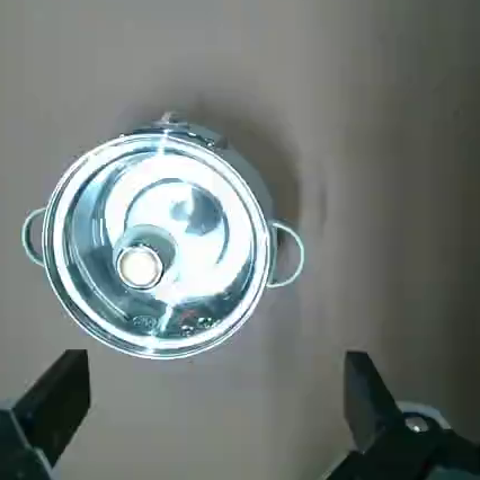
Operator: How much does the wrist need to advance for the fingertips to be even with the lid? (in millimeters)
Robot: Estimated 259 millimetres.
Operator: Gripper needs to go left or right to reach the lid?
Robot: The lid? left.
